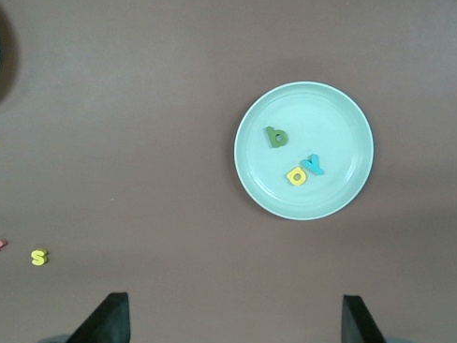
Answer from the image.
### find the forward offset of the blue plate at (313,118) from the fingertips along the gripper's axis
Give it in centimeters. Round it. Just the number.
38

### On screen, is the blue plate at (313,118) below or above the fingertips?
above

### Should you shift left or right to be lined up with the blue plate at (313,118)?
right

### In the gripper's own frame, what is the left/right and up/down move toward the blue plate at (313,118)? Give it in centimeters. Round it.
9 to the right / 9 up

